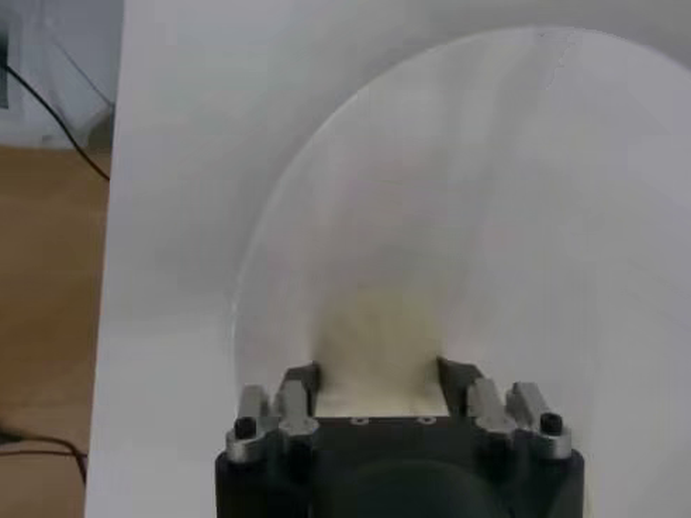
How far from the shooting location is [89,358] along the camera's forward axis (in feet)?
3.28

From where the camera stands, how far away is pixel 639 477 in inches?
10.59

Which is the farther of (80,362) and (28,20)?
(80,362)

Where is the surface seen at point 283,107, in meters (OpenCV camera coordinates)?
(-0.031, -0.075, 0.233)

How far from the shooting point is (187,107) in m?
0.23

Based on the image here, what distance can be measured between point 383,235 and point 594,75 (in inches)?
5.18

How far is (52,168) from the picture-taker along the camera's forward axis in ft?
3.12

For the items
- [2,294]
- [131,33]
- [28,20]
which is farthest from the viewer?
[2,294]

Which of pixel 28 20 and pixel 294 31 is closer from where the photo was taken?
pixel 294 31

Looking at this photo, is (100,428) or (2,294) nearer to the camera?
(100,428)

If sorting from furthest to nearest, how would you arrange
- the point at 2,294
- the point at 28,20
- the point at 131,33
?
the point at 2,294 → the point at 28,20 → the point at 131,33

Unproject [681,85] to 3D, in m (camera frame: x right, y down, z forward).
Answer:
(0.170, -0.088, 0.229)

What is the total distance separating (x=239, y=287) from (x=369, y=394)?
0.313 ft

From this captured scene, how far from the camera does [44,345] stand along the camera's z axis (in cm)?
99.1

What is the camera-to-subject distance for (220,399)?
243 mm

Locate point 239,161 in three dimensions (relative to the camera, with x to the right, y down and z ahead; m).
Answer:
(-0.052, -0.048, 0.233)

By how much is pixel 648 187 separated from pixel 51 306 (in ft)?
3.55

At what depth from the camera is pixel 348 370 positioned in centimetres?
25.7

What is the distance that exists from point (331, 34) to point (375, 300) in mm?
136

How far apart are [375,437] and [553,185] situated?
166mm

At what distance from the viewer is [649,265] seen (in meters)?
0.25

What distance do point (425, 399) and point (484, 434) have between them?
113 millimetres

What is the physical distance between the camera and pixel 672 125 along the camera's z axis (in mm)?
236
